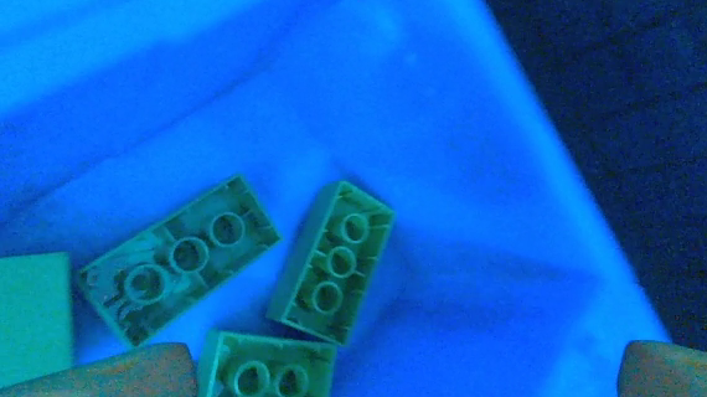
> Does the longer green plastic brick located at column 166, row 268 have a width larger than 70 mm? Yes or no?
no
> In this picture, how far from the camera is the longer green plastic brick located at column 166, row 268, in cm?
roughly 17.0 cm
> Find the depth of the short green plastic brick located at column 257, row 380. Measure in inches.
roughly 7.1 in
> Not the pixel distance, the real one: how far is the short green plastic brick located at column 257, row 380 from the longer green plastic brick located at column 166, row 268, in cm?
roughly 5.4 cm
